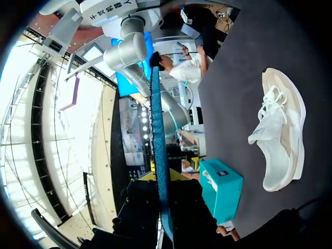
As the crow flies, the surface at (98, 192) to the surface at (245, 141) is 22 feet.
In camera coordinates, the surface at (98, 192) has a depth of 15 feet.
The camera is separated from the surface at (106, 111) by 18 feet.
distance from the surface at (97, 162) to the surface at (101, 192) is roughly 6 feet
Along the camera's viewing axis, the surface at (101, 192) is 15 feet out.
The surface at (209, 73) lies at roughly 2 feet from the camera.
